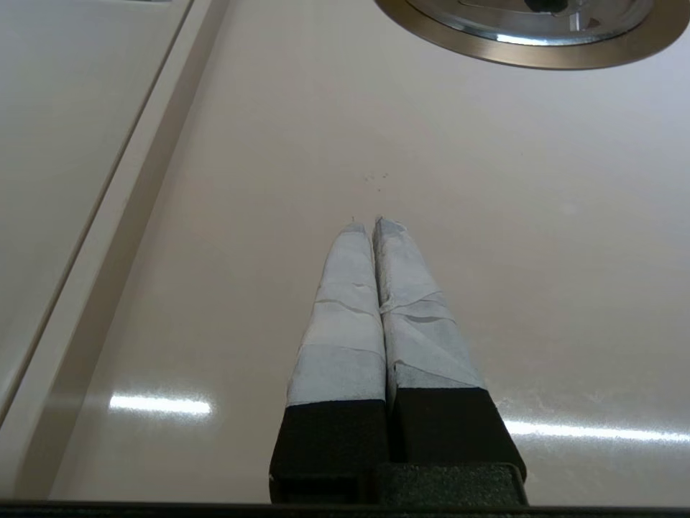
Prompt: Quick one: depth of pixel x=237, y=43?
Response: That's 0.419 metres.

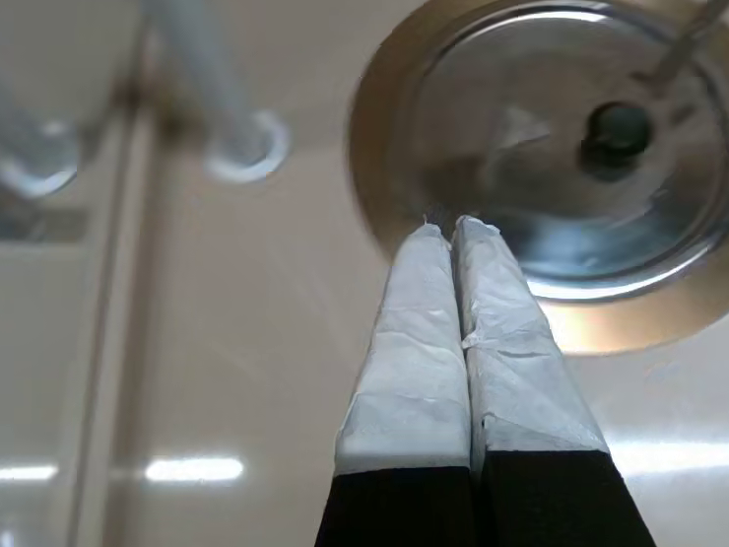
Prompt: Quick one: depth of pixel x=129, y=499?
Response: That's 0.376 metres.

